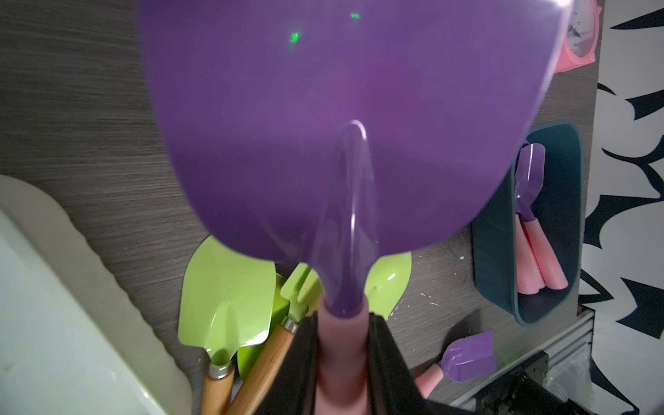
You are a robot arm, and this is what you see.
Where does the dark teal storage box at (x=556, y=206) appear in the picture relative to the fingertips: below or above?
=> Above.
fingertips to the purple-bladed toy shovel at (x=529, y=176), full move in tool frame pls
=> Right by 280 millimetres, down by 36 millimetres, forward by 254 millimetres.
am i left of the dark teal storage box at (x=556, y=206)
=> Yes.
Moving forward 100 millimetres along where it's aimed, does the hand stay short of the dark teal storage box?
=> Yes.
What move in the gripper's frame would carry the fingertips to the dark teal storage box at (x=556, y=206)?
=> Right by 331 millimetres, down by 79 millimetres, forward by 245 millimetres.
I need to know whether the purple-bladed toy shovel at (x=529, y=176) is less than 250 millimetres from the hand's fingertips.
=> No.
